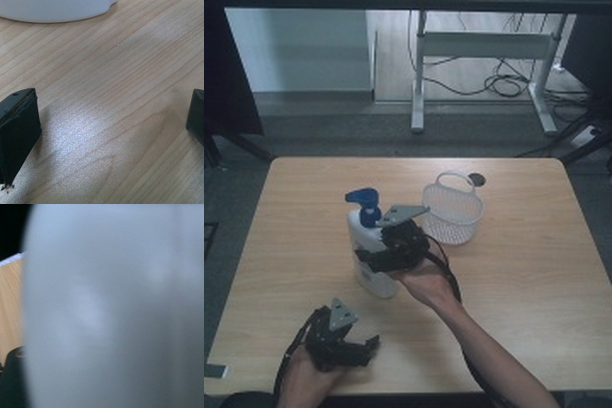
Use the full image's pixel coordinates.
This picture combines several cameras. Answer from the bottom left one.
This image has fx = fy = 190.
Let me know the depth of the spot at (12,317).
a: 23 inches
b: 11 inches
b
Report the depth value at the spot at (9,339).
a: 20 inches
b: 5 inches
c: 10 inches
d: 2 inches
c
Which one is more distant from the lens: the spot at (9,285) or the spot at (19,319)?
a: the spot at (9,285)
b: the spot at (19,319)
a
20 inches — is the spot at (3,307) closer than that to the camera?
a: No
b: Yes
b
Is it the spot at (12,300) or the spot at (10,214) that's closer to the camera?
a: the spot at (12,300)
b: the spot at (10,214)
a
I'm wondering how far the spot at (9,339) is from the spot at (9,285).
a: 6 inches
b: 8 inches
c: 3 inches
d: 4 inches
d
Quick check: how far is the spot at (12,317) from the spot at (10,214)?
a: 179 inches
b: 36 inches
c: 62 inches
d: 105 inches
b
